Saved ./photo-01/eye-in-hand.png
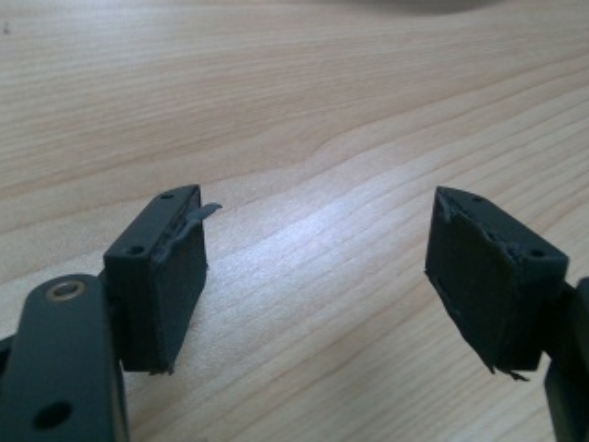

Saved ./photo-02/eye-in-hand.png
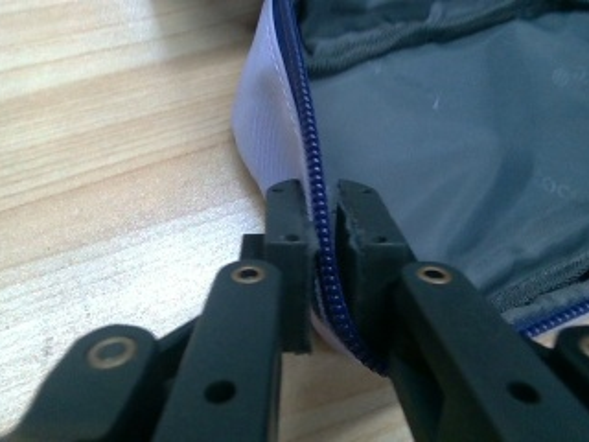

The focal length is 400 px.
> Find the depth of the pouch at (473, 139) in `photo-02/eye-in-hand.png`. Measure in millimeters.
130 mm
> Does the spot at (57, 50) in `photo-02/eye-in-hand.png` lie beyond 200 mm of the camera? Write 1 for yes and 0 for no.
0
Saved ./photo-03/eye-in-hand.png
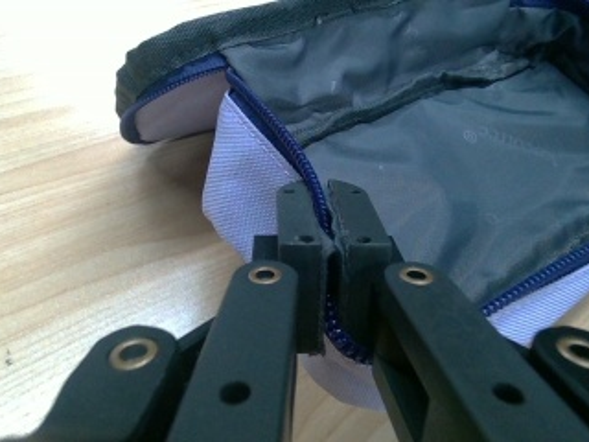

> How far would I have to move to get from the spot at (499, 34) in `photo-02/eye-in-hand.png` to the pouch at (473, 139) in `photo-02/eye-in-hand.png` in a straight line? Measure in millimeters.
57 mm
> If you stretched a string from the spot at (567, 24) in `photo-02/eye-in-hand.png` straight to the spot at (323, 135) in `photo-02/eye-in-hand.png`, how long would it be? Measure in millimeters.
125 mm
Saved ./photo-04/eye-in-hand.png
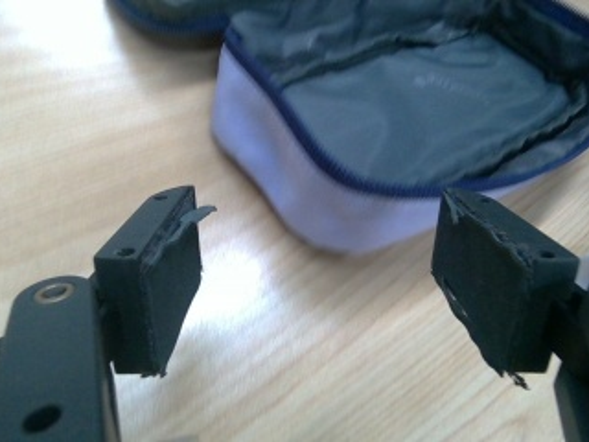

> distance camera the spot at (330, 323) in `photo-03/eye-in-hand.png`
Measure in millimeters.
88 mm
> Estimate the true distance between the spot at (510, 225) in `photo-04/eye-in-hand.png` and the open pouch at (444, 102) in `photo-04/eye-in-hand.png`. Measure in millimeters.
171 mm
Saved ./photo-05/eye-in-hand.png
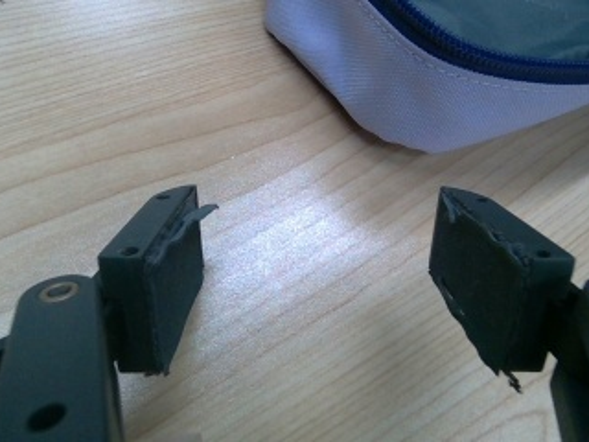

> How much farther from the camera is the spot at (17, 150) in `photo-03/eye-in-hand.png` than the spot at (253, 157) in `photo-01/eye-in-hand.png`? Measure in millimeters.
61 mm
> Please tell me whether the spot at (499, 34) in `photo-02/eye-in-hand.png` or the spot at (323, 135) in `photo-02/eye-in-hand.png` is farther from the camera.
the spot at (499, 34) in `photo-02/eye-in-hand.png`
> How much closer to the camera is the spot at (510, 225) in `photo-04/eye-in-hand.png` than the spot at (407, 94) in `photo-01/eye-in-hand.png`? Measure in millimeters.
117 mm
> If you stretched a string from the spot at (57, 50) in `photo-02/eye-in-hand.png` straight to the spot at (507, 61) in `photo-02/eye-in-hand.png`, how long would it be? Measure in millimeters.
157 mm
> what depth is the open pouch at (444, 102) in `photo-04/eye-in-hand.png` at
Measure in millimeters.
218 mm
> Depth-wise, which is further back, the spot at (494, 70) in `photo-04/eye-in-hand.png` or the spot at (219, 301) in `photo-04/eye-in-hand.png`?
the spot at (494, 70) in `photo-04/eye-in-hand.png`
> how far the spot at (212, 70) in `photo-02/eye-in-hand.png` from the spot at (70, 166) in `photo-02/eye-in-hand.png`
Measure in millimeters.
54 mm
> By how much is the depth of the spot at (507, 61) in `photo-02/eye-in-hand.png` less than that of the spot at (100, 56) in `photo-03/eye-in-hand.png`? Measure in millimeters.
102 mm
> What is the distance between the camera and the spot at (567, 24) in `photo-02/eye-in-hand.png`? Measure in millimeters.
163 mm
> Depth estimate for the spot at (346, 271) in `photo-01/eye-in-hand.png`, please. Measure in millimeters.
131 mm
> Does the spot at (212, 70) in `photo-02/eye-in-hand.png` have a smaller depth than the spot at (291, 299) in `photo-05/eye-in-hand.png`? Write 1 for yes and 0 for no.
0
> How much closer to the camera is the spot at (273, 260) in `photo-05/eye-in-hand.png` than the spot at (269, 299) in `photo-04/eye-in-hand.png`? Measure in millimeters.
29 mm
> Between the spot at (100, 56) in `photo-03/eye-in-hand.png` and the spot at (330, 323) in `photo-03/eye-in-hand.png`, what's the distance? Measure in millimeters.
246 mm
